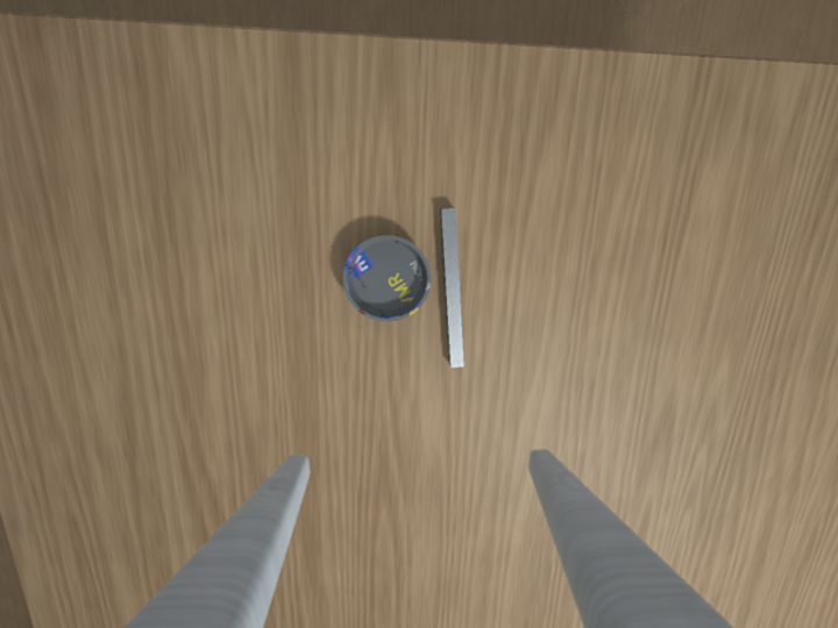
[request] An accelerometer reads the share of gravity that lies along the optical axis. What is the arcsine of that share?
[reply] 73°
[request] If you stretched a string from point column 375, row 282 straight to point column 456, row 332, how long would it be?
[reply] 6.6 cm
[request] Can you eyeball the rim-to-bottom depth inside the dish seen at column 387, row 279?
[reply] 1.1 cm
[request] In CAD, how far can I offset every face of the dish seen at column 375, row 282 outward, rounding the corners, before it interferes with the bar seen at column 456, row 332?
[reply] 1.0 cm
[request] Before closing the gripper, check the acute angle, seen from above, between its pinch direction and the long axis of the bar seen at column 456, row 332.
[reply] 87°
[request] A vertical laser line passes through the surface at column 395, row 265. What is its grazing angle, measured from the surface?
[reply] 90°
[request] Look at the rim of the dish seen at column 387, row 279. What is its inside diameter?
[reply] 5.3 cm
